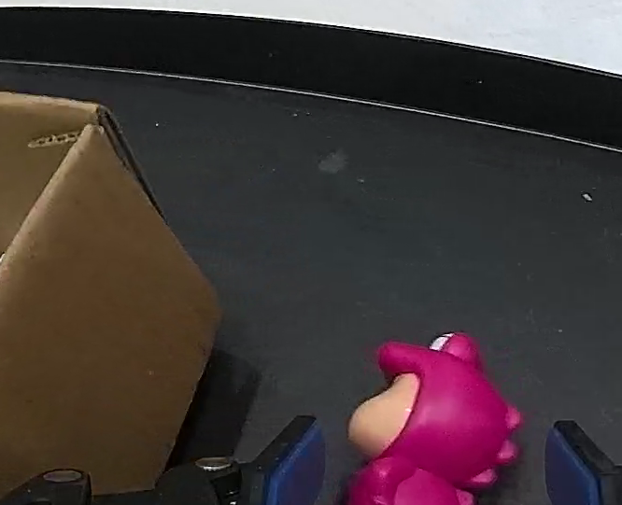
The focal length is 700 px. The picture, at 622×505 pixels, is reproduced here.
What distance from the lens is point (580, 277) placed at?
20.8cm

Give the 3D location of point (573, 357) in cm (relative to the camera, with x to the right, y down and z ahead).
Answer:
(7.8, 3.2, 19.5)

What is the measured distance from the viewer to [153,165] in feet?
0.886

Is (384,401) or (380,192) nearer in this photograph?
(384,401)

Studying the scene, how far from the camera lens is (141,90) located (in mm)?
295

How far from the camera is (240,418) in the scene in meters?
0.206

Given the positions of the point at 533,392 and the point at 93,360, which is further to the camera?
the point at 533,392

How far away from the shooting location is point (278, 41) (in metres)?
0.261

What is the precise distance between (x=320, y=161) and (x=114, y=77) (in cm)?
11.7

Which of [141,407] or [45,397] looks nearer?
[45,397]

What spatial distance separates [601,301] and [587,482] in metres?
0.119

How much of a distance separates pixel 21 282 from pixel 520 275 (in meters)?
0.152

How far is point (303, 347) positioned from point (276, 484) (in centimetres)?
11.2

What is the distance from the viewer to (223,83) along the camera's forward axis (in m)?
0.285

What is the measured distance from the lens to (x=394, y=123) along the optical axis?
256 millimetres

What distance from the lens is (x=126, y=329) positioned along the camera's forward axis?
0.501ft

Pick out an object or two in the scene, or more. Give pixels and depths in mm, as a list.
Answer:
- pink dinosaur toy (428, 458): 159 mm

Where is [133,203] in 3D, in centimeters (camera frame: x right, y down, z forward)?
(-3.9, -1.1, 14.8)
